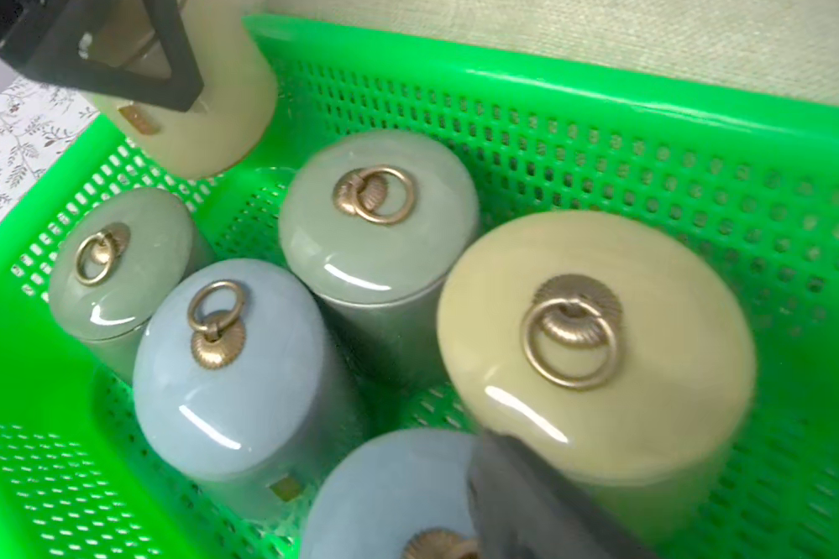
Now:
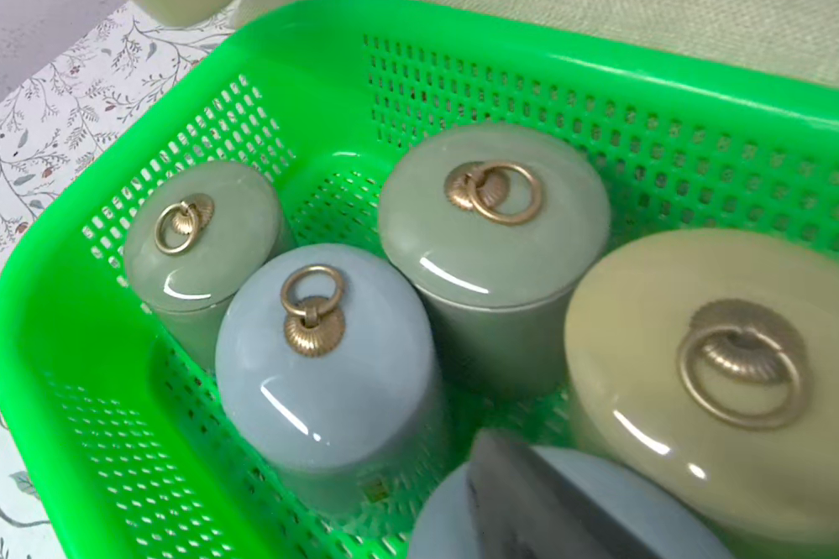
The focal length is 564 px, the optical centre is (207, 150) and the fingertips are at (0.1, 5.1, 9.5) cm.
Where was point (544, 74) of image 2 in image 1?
[422, 80]
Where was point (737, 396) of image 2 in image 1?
[569, 361]
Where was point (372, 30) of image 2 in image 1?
[276, 50]
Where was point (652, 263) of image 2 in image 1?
[507, 247]
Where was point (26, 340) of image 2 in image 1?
out of view
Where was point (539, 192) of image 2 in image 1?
[412, 192]
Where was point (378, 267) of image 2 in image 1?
[278, 276]
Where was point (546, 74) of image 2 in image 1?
[423, 80]
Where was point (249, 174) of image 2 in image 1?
[164, 198]
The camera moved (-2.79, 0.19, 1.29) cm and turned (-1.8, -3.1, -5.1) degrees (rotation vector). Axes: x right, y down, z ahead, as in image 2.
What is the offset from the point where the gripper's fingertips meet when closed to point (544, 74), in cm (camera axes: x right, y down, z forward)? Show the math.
Same point in image 1: (422, 80)
Lens distortion: small
With the camera's turn undone = (422, 80) rotated by (1.8, 3.1, 5.1) degrees = (465, 81)
Disparity in x = 465 - 544 = -79 px
Pixels from centre = 465 - 207 = 258 px
Depth = (focal length * move right - pixels from centre * move ahead) / disparity = (564 * (-2.79) - 258 * 1.29) / (-79) = (-1573.56 - 332.82) / (-79) = -1906.38 / (-79) = 24.1 cm
Right of the camera ~ 14.4 cm
Down from the camera ~ -3.0 cm
Offset = (right, down, depth) - fingertips = (14.4, -3.0, 24.1) - (0.1, 5.1, 9.5) = (14.3, -8.1, 14.6) cm
If I closed now, would that point be between the fingertips? no
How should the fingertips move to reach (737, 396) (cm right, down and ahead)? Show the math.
Same point in image 1: (569, 361)
Lens distortion: small
With the camera's turn undone = (569, 361) rotated by (1.8, 3.1, 5.1) degrees = (589, 382)
Disparity in x = 589 - 737 = -148 px
Pixels from centre = 589 - 207 = 382 px
Depth = (focal length * move right - pixels from centre * move ahead) / disparity = (564 * (-2.79) - 382 * 1.29) / (-148) = (-1573.56 - 492.78) / (-148) = -2066.34 / (-148) = 14.0 cm
Right of the camera ~ 13.2 cm
Down from the camera ~ 5.7 cm
Offset = (right, down, depth) - fingertips = (13.2, 5.7, 14.0) - (0.1, 5.1, 9.5) = (13.1, 0.6, 4.5) cm
If I closed now, would that point be between the fingertips? no
